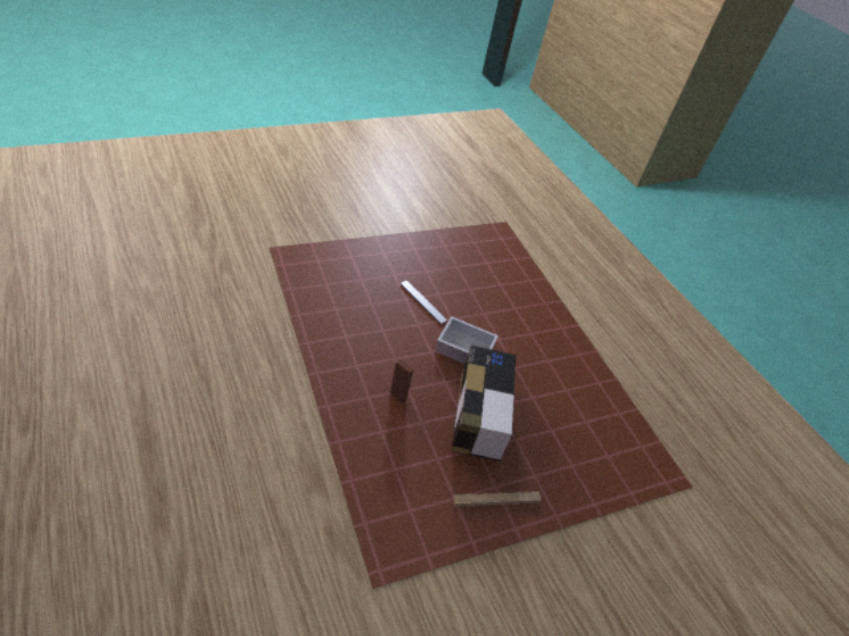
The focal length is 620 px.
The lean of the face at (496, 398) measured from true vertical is 90 degrees.
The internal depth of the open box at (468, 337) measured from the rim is 2.1 cm.
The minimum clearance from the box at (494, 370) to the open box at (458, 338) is 1.1 cm.
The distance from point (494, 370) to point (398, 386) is 12.6 cm.
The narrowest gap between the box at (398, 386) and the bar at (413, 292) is 14.6 cm.
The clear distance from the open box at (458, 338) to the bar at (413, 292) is 1.0 cm.
